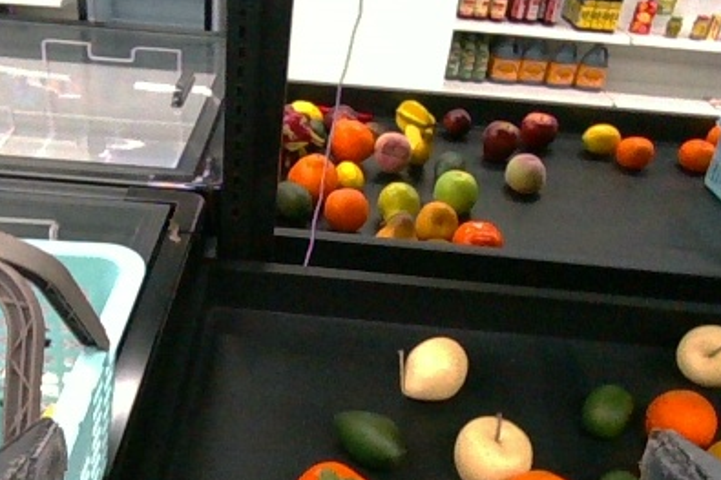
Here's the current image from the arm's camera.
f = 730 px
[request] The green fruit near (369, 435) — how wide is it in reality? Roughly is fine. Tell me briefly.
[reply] 6cm
